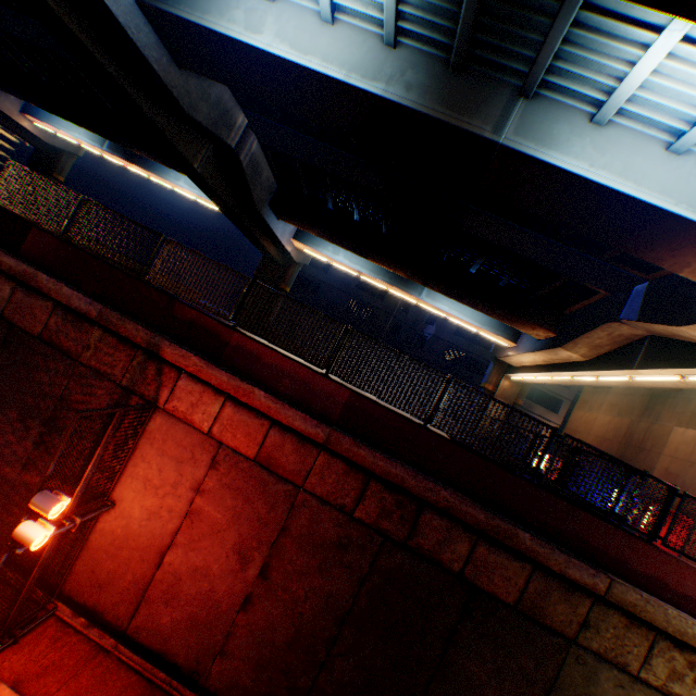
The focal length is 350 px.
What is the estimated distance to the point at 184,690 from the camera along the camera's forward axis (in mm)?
7227

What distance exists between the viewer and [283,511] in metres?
7.47

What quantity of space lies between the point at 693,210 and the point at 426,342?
32.7m

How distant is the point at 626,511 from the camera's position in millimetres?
7172

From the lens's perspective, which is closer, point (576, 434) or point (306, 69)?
point (306, 69)

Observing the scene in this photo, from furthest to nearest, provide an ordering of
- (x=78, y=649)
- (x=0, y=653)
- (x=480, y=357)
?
(x=480, y=357), (x=78, y=649), (x=0, y=653)

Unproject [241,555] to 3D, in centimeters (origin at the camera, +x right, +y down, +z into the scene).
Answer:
(-228, 446, 749)

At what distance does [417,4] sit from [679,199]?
7.27m

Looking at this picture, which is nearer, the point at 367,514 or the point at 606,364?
the point at 367,514

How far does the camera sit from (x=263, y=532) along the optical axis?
7484 millimetres

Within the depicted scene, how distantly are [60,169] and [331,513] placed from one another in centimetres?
4416

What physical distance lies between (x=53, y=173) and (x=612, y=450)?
51.5 meters

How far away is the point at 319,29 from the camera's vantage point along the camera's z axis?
29.2 ft

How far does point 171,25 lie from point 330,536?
14080mm

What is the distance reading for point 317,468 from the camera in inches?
294

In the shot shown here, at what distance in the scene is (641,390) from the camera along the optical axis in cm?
2019

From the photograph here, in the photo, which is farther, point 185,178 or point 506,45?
point 185,178

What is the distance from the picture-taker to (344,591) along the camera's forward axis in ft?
23.7

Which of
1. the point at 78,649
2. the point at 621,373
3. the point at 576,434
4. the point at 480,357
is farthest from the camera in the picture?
the point at 480,357

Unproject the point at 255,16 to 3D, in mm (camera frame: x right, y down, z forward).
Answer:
(-2432, -8661, 9102)

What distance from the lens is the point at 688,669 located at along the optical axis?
6496mm

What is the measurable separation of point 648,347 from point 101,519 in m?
18.4

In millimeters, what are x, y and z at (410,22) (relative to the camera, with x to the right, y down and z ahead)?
(1477, -7692, 8219)
